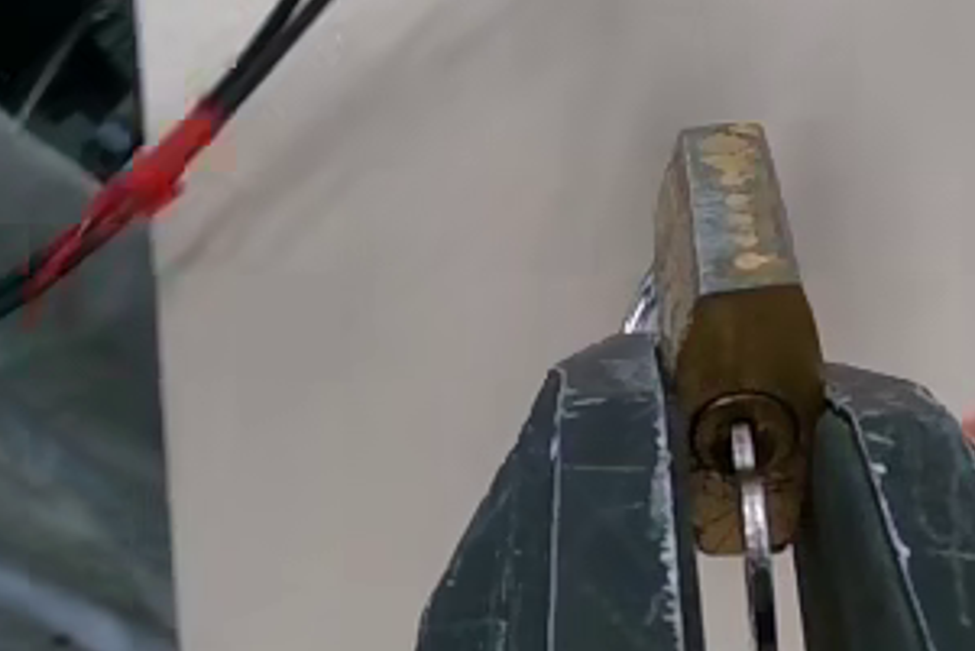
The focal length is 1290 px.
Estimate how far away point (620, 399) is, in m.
0.086
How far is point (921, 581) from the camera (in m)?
0.067
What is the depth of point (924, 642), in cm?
6.4
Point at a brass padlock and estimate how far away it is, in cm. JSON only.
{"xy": [740, 306], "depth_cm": 8.7}
